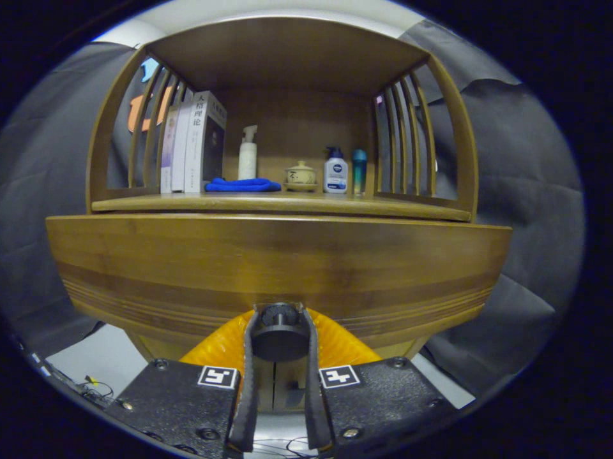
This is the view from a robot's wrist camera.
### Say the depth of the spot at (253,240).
Somewhere near 5.3 in.

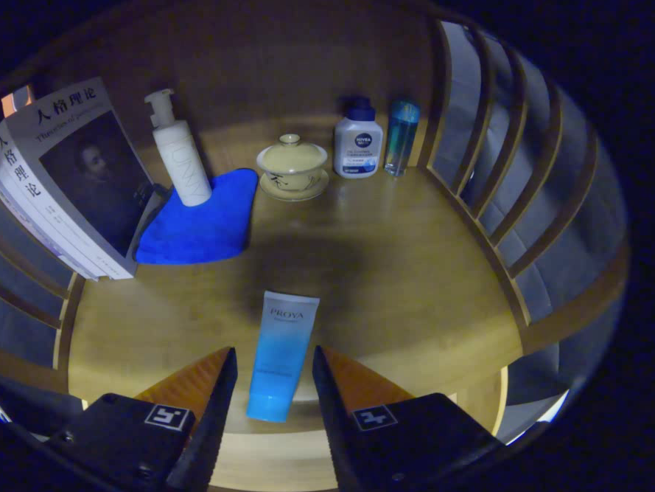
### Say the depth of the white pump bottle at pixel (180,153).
Somewhere near 8.4 in.

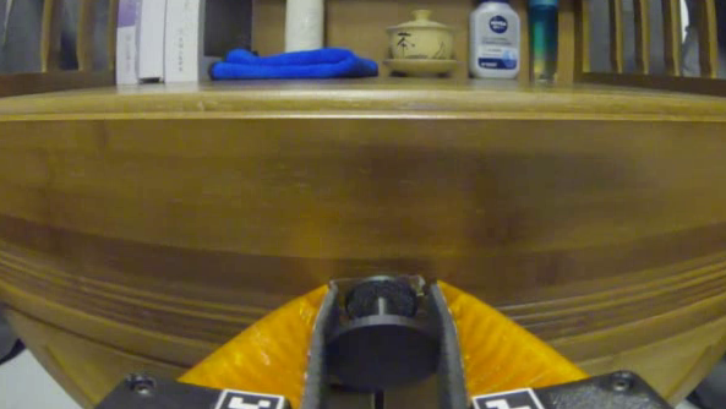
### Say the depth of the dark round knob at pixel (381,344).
Somewhere near 4.3 in.

